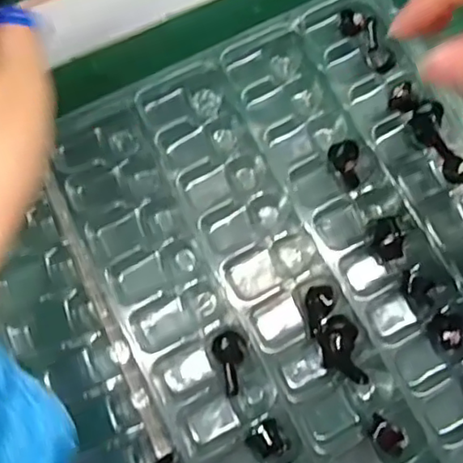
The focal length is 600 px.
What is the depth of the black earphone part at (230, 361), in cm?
28.2
